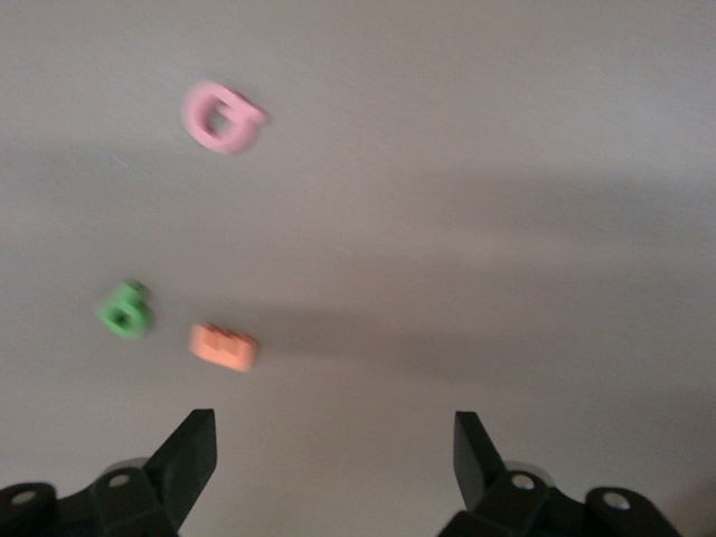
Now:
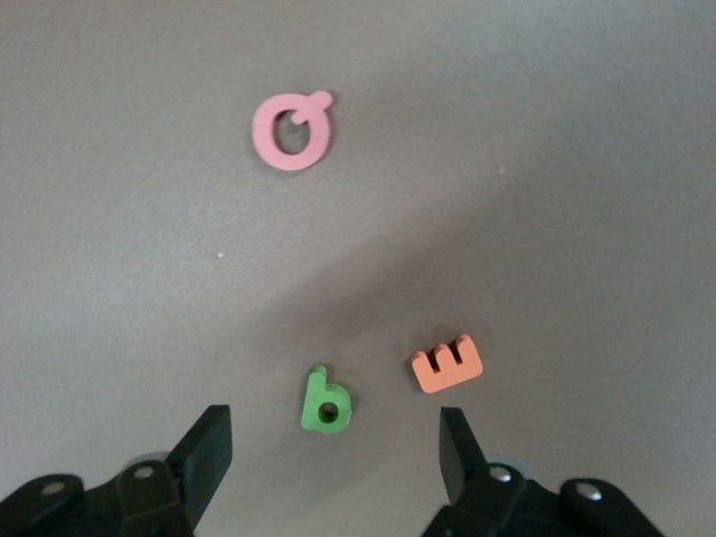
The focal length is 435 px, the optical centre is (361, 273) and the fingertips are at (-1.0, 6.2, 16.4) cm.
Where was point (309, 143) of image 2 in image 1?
[225, 137]
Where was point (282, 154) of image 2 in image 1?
[200, 130]
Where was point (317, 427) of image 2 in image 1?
[105, 322]
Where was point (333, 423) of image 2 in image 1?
[121, 327]
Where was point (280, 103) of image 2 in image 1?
[222, 95]
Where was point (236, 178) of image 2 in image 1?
[162, 115]
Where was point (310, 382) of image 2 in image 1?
[120, 288]
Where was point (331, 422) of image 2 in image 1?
[119, 326]
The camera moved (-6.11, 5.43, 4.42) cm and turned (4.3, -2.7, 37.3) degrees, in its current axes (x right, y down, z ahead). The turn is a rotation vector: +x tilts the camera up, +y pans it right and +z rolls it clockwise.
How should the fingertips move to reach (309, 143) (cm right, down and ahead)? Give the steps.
Same point in image 1: (225, 137)
Lens distortion: small
Without the rotation = (225, 137) rotated by (-4.3, 2.7, -37.3) degrees = (205, 272)
Parallax in y = 272 - 143 = 129 px
Pixels from centre = 272 - 273 = -1 px
Depth = (focal length * move down - pixels from centre * move ahead) / parallax = (435 * 5.43 - (-1) * 4.42) / 129 = (2362.05 - (-4.42)) / 129 = 2366.47 / 129 = 18.3 cm
Right of the camera = (x - centre x) * depth / focal length = (309 - 361) * 18.3 / 435 = -2.2 cm
Down from the camera = (y - centre y) * depth / focal length = (143 - 273) * 18.3 / 435 = -5.5 cm
Offset = (right, down, depth) - fingertips = (-2.2, -5.5, 18.3) - (-1.0, 6.2, 16.4) = (-1.2, -11.7, 1.9) cm
Would the fingertips close on that exact spot? no
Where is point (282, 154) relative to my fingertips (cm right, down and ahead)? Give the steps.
Same point in image 1: (200, 130)
Lens distortion: small
Without the rotation = (200, 130) rotated by (-4.3, 2.7, -37.3) degrees = (182, 281)
Parallax in y = 281 - 154 = 127 px
Pixels from centre = 281 - 273 = 8 px
Depth = (focal length * move down - pixels from centre * move ahead) / parallax = (435 * 5.43 - 8 * 4.42) / 127 = (2362.05 - 35.36) / 127 = 2326.69 / 127 = 18.3 cm
Right of the camera = (x - centre x) * depth / focal length = (282 - 361) * 18.3 / 435 = -3.3 cm
Down from the camera = (y - centre y) * depth / focal length = (154 - 273) * 18.3 / 435 = -5.0 cm
Offset = (right, down, depth) - fingertips = (-3.3, -5.0, 18.3) - (-1.0, 6.2, 16.4) = (-2.3, -11.2, 1.9) cm
Would the fingertips close on that exact spot? no
